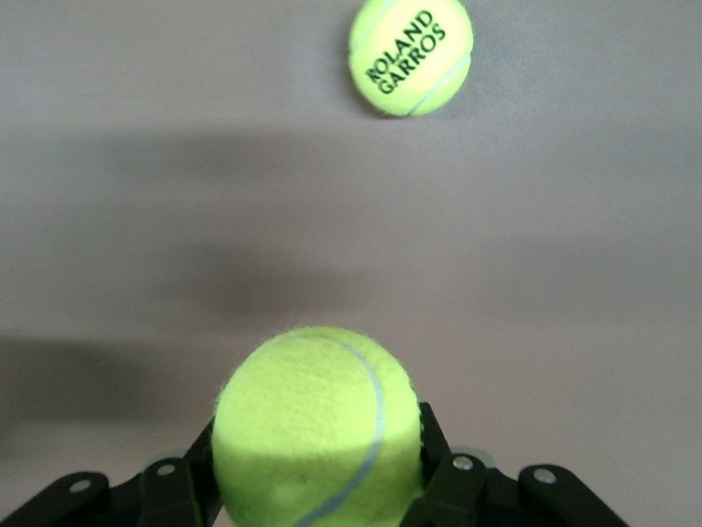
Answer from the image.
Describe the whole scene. The view looks down on a smooth, plain grey surface with soft shadows on the left. A fuzzy yellow-green tennis ball sits between the black jaws of a gripper at the bottom. Another tennis ball, with black lettering, rests near the top edge.
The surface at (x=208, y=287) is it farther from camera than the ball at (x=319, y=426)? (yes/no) yes
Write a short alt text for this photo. A black gripper at a tennis ball, with another tennis ball lying on a plain grey surface.
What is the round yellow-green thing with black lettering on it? It is a tennis ball printed with the words "Roland Garros".
